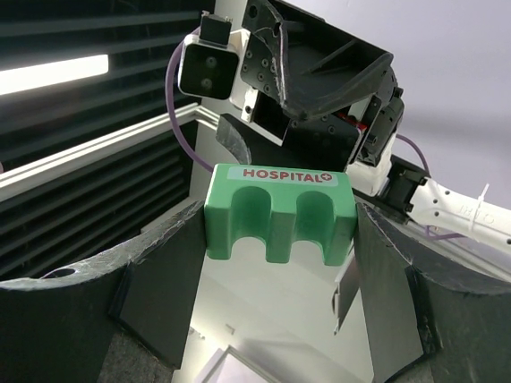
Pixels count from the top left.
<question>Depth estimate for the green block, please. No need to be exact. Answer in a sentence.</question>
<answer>It's 13 centimeters away.</answer>
